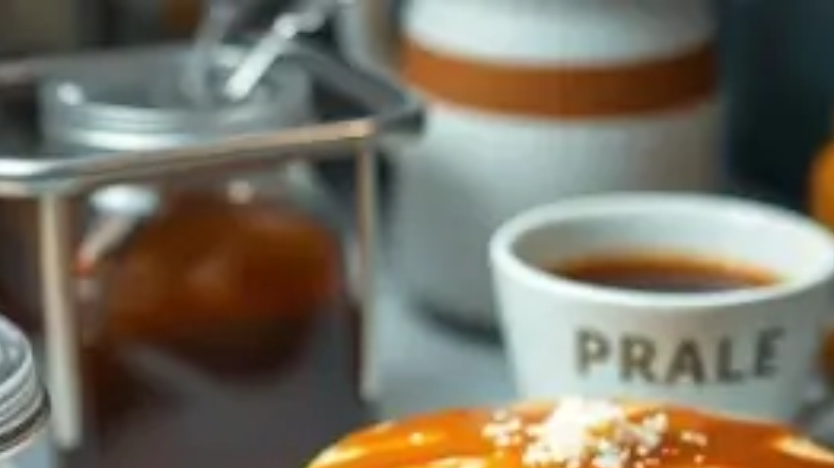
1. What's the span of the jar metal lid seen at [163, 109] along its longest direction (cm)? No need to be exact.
Probably 8 cm.
